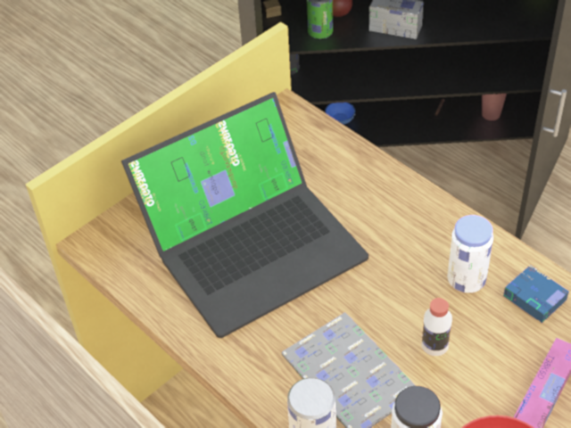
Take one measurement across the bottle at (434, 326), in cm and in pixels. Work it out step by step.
Physical span ≈ 4.3 cm
Edges: (423, 325), (449, 328)
Span in pixels = √((449 - 423)² + (328 - 325)²) = 26 px
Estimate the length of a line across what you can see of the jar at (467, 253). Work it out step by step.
Physical span ≈ 6.5 cm
Edges: (450, 251), (488, 256)
Span in pixels = √((488 - 450)² + (256 - 251)²) = 38 px
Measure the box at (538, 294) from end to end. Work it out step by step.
Physical span ≈ 8.8 cm
Edges: (515, 278), (557, 308)
Span in pixels = √((557 - 515)² + (308 - 278)²) = 52 px
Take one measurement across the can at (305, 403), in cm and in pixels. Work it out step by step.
Physical span ≈ 7.2 cm
Edges: (287, 403), (335, 403)
Span in pixels = 335 - 287 = 48 px
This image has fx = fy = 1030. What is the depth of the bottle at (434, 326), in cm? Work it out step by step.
Distance = focal length × physical span / span in pixels = 1030 × 4.3 / 26 = 170.3 cm
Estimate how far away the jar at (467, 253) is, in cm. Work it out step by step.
Distance = focal length × physical span / span in pixels = 1030 × 6.5 / 38 = 176.2 cm
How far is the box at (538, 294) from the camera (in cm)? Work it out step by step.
Distance = focal length × physical span / span in pixels = 1030 × 8.8 / 52 = 174.3 cm
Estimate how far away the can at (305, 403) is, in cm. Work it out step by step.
Distance = focal length × physical span / span in pixels = 1030 × 7.2 / 48 = 154.5 cm
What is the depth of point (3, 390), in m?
1.951
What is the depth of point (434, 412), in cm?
150.0
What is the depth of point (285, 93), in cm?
220.3
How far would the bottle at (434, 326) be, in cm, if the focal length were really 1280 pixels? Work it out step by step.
Distance = focal length × physical span / span in pixels = 1280 × 4.3 / 26 = 211.7 cm
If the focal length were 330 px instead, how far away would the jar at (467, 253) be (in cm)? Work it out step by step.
Distance = focal length × physical span / span in pixels = 330 × 6.5 / 38 = 56.4 cm
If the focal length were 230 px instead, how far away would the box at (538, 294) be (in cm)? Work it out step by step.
Distance = focal length × physical span / span in pixels = 230 × 8.8 / 52 = 38.9 cm
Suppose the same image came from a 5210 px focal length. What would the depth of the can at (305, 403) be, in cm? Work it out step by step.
Distance = focal length × physical span / span in pixels = 5210 × 7.2 / 48 = 781.5 cm
